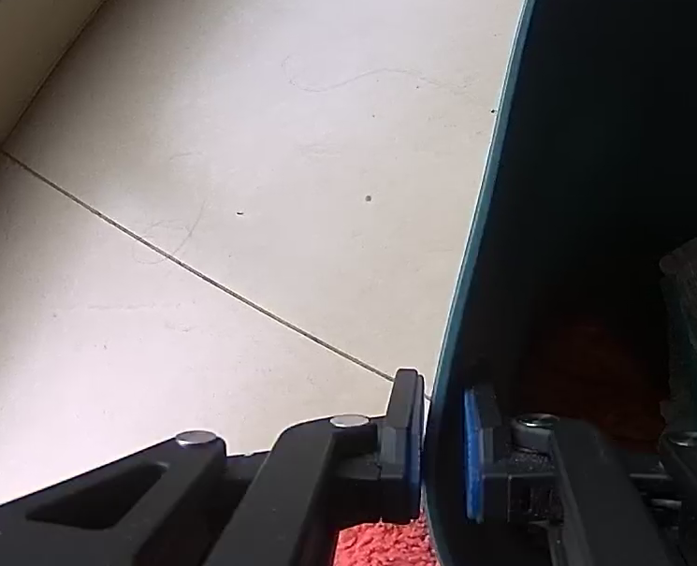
Prompt: Pick the nearer of the surface at (629, 399) and the surface at (175, 394). Answer in a sentence.
Response: It's the surface at (629, 399).

Prompt: Give the depth of the surface at (250, 380) relative to the camera. Answer in a sentence.
Response: Its depth is about 42.5 cm.

Prompt: what depth is the surface at (83, 72) at
Tell me briefly.
Response: About 53.0 cm from the camera.

Prompt: What distance separates the surface at (657, 554) from the camera? Tell me briefly.
Response: Estimated at 6.3 cm.

